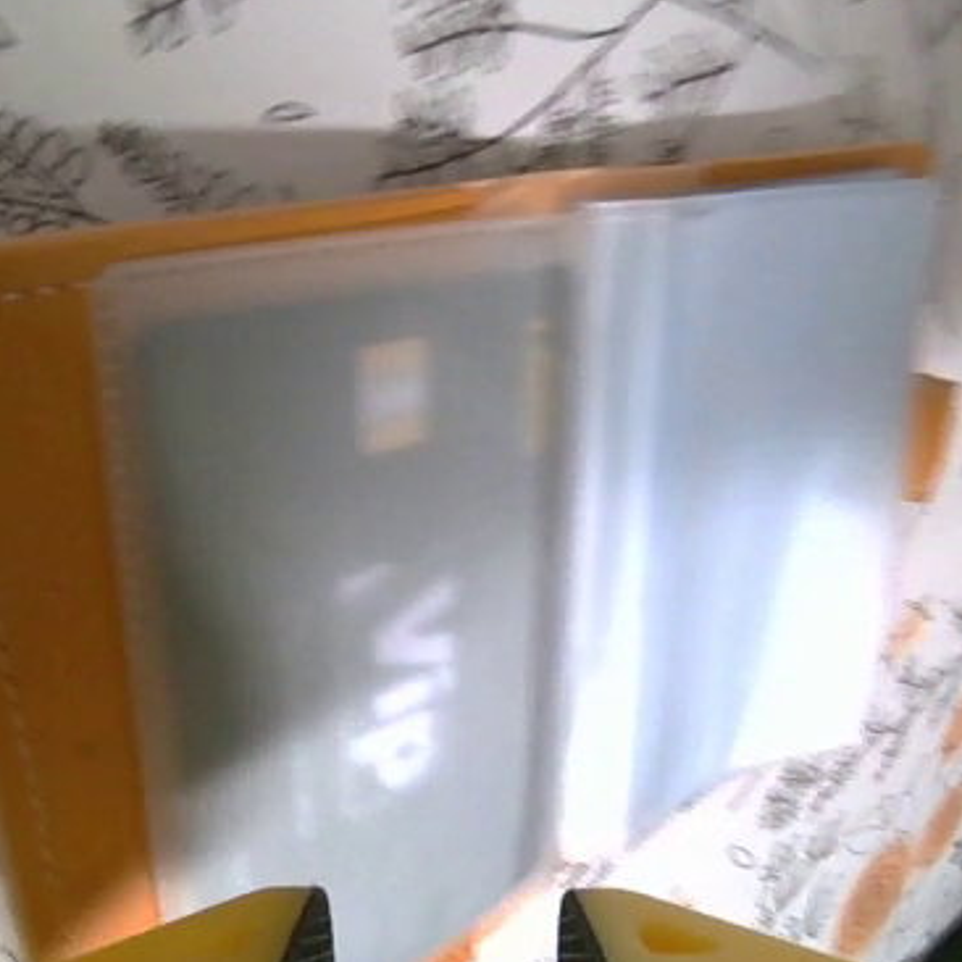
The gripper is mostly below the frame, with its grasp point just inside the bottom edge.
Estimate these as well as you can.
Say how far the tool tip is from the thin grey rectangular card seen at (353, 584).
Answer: Roughly 1.4 in.
